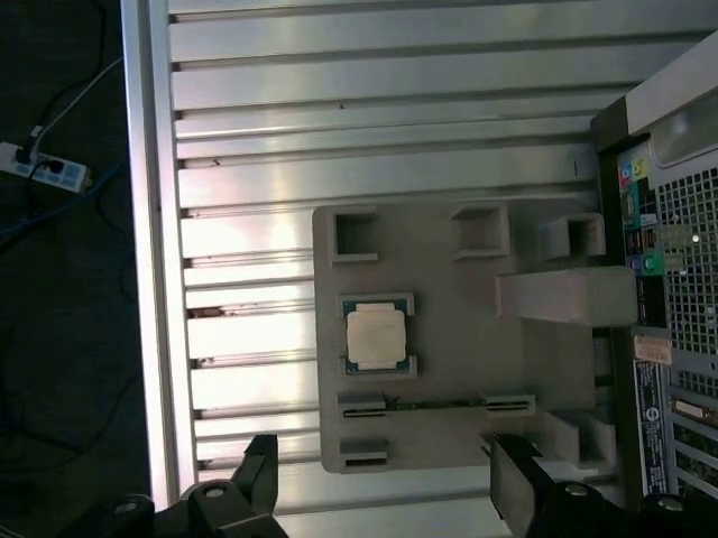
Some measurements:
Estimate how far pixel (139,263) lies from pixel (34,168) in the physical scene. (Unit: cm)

about 97.5 centimeters

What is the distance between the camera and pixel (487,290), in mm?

about 347 millimeters

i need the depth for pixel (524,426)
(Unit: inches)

about 13.6 inches

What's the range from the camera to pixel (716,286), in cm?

about 26.1 centimeters

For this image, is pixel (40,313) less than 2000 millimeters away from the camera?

yes

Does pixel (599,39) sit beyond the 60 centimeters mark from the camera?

no

